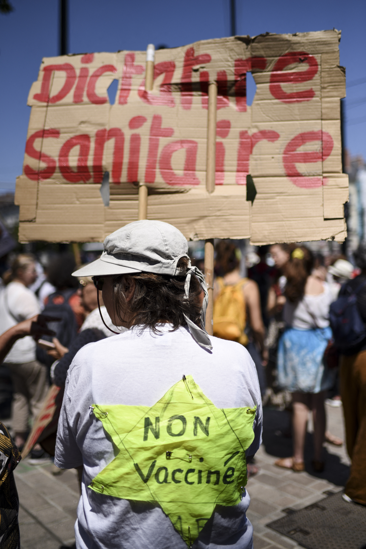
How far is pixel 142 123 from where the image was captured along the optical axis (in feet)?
7.45

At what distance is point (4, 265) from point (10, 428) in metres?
8.22

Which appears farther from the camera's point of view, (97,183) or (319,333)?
(319,333)

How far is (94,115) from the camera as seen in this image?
2.31 metres

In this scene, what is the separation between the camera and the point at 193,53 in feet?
7.40

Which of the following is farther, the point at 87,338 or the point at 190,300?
the point at 87,338

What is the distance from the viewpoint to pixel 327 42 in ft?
6.93

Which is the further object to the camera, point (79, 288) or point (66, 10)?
point (66, 10)

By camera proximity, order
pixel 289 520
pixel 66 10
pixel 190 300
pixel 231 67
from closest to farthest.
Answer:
pixel 190 300, pixel 231 67, pixel 289 520, pixel 66 10

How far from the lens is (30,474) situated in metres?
4.02

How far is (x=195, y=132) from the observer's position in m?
2.24

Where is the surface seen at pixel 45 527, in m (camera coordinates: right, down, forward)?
(-0.97, 1.79, 3.10)

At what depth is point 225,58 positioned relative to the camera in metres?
2.21

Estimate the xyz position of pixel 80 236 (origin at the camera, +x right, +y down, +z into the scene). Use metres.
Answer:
(-0.54, -0.20, 2.29)

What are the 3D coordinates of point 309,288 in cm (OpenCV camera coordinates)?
(121, 13, 417)

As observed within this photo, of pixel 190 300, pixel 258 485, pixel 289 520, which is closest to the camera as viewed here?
pixel 190 300

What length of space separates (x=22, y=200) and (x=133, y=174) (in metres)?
0.61

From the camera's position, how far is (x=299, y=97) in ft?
7.06

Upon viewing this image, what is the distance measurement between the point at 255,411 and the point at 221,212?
1081 mm

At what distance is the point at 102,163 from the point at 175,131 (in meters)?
0.42

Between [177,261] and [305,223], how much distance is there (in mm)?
943

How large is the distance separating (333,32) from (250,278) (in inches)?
228

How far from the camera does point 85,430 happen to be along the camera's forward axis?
4.34 ft
